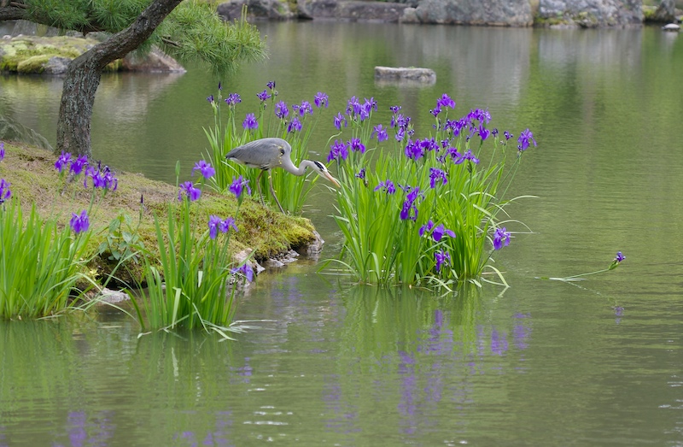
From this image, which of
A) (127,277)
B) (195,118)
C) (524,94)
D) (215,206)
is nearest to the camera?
(127,277)

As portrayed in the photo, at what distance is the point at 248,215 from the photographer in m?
15.5

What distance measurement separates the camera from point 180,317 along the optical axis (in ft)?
36.7

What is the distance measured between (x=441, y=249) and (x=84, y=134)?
442 centimetres

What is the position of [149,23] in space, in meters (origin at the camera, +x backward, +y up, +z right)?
(-16.02, 1.59, -1.53)

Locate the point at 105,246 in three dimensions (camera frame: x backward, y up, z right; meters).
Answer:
(-12.45, -0.14, -1.46)

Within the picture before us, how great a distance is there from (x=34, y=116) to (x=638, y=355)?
20244 millimetres

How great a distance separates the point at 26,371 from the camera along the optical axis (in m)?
9.90

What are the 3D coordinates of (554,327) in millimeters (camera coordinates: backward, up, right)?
(-11945, -619, 1267)

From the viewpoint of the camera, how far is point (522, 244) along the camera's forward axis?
16.6 m

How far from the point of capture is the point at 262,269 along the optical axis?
14781 mm

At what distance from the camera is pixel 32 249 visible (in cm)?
1087

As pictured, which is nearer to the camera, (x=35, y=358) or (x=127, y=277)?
(x=35, y=358)

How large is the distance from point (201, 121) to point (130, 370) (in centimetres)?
2063

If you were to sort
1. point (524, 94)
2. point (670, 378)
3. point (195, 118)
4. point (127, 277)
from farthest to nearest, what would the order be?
point (524, 94) → point (195, 118) → point (127, 277) → point (670, 378)

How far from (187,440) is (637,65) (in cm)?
4777

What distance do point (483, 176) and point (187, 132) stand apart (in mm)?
13569

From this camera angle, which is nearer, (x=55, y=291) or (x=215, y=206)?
(x=55, y=291)

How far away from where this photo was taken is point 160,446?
8086 mm

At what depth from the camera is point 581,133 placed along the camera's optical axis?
1205 inches

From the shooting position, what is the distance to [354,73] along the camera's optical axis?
46.7 meters

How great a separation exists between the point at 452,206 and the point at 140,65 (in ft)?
110

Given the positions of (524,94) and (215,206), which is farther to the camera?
(524,94)
